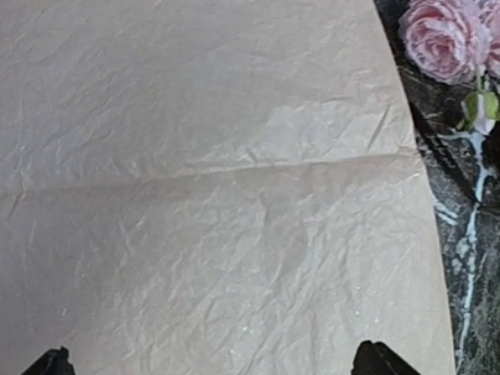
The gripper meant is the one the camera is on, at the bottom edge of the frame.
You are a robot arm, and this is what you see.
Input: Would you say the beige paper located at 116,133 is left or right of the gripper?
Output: My answer: left.
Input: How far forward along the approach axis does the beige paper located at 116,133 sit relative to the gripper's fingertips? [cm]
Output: The beige paper located at 116,133: 18.4 cm.
